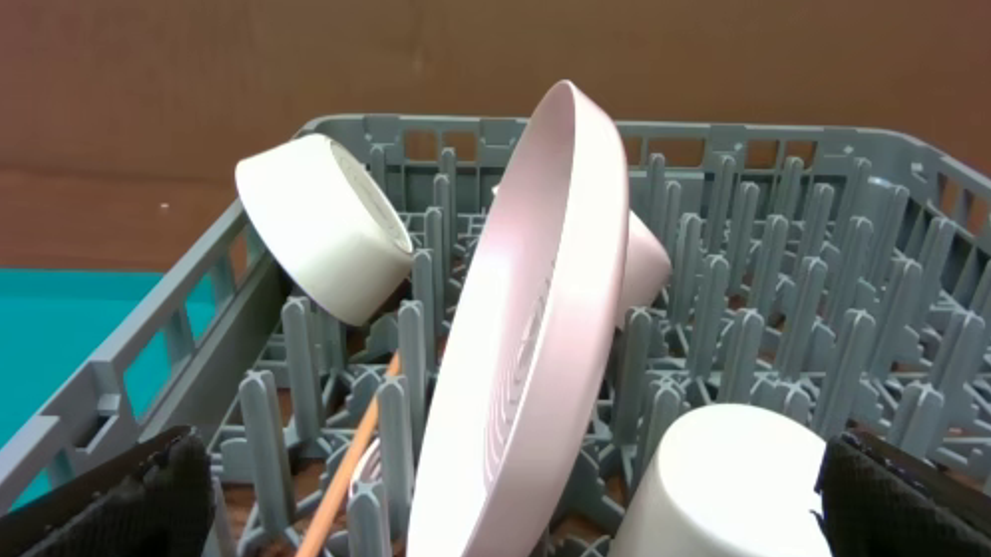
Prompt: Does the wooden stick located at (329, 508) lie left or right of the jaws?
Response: left

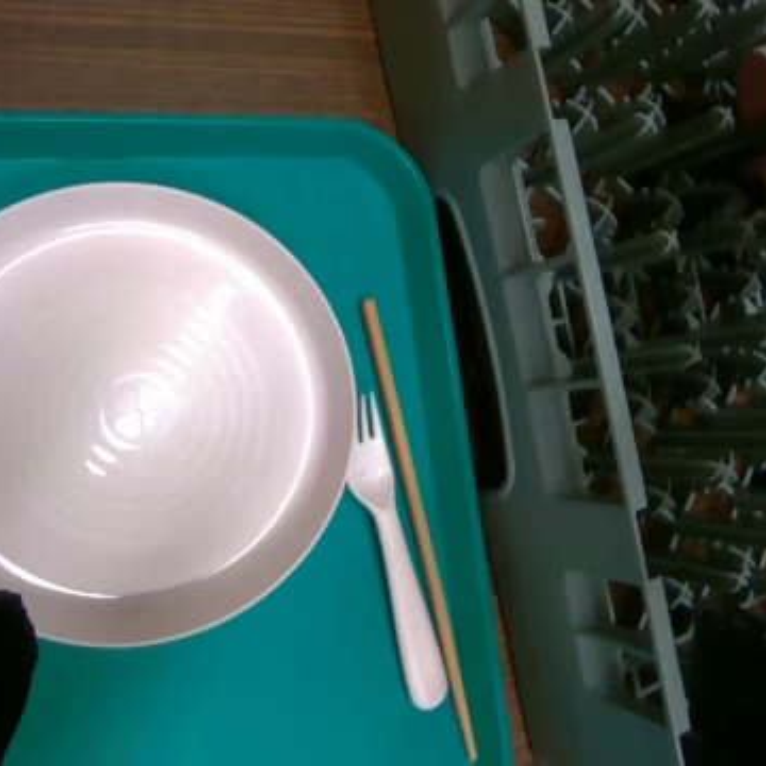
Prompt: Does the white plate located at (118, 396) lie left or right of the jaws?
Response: left

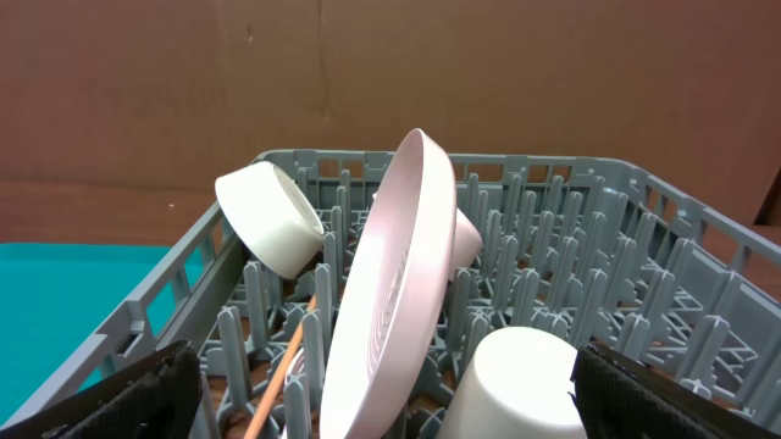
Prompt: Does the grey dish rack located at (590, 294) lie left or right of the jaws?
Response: right

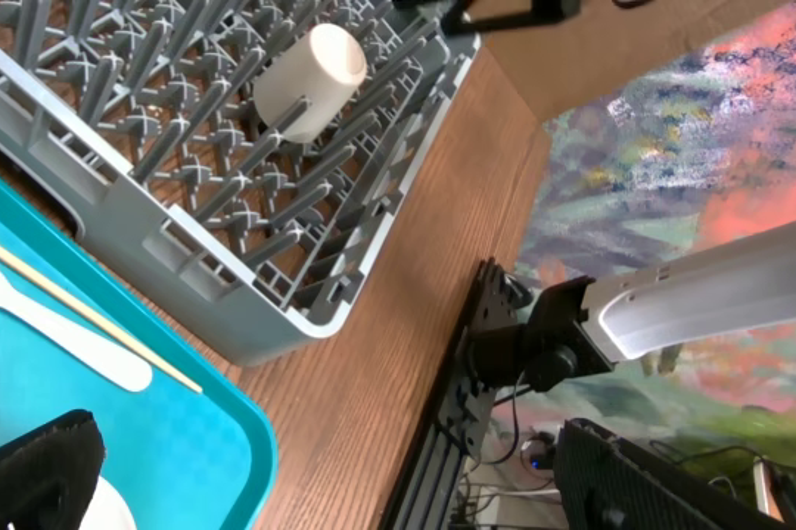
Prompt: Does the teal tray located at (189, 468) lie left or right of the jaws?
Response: left

